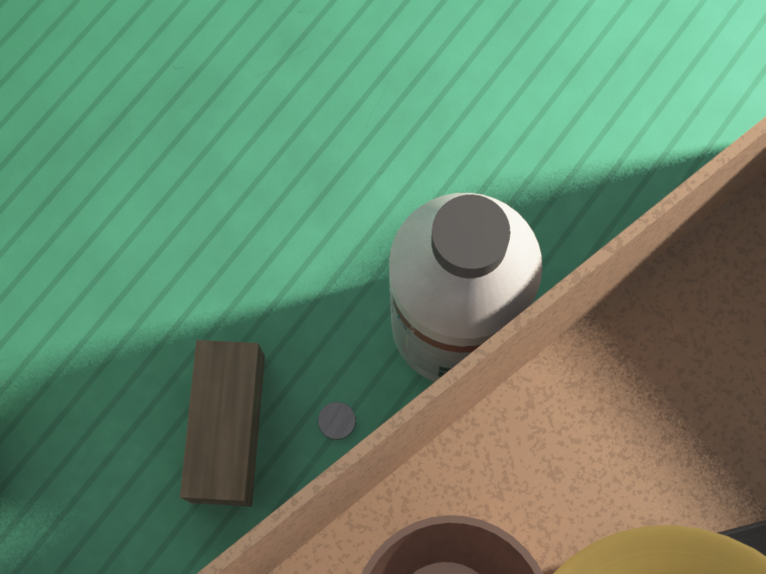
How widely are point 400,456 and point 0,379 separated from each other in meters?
0.205

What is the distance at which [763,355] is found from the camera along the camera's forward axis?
0.568 m

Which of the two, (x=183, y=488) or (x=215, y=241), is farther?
(x=215, y=241)

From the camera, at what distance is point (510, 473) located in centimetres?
55.4

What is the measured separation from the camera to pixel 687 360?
22.36 inches

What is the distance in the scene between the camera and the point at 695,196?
1.608ft

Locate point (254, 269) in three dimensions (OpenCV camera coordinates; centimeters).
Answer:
(-6.5, -0.9, 58.8)

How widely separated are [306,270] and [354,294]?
2.7cm

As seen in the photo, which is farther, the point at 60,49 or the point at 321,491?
the point at 60,49

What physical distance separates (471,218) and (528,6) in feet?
0.736

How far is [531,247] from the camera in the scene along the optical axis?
0.479 m

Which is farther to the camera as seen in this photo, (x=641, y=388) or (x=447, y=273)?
(x=641, y=388)

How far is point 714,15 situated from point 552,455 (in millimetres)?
255

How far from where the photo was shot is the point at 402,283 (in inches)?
18.79

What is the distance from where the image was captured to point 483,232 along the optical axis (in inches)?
17.46

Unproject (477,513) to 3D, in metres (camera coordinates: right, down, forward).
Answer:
(0.045, 0.107, 0.549)

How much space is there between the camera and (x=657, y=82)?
613 millimetres
